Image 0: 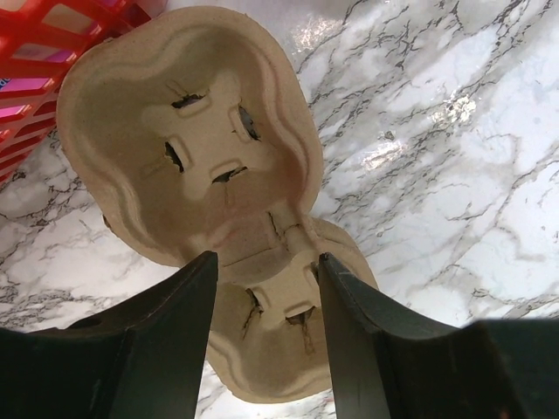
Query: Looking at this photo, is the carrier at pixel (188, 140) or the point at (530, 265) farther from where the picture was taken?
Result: the point at (530, 265)
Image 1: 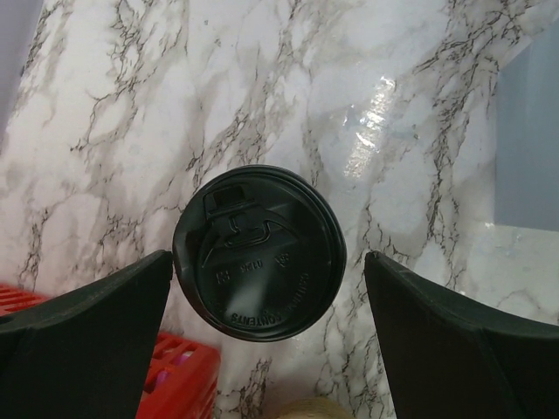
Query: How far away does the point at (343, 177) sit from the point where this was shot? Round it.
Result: 27cm
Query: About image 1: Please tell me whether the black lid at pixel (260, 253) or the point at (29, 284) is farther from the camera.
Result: the point at (29, 284)
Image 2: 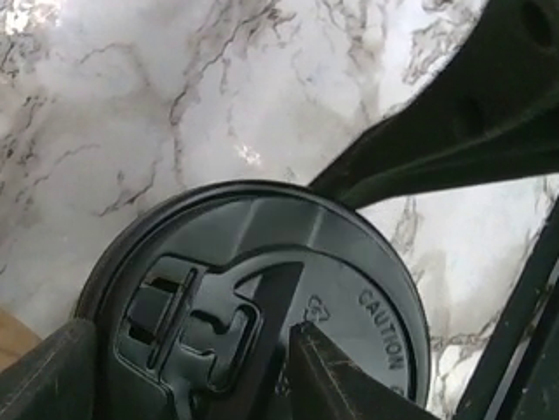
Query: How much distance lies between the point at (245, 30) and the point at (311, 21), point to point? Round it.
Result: 4cm
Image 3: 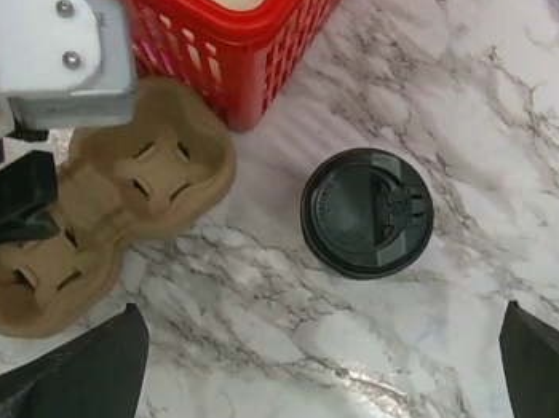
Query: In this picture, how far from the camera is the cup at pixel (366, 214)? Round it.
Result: 41cm
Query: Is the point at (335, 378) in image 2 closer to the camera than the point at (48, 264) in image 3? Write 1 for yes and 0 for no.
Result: 1
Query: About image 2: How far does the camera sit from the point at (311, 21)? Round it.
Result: 32cm
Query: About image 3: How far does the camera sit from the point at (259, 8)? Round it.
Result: 30cm
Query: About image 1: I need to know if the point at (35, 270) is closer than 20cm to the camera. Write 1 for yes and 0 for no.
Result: 0
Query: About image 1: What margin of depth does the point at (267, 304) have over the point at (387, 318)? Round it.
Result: 5cm
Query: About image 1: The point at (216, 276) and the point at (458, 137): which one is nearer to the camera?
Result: the point at (216, 276)
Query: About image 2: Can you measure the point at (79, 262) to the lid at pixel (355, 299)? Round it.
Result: 13cm
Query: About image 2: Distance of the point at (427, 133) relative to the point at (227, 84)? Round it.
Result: 16cm
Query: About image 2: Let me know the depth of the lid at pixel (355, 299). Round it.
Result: 17cm
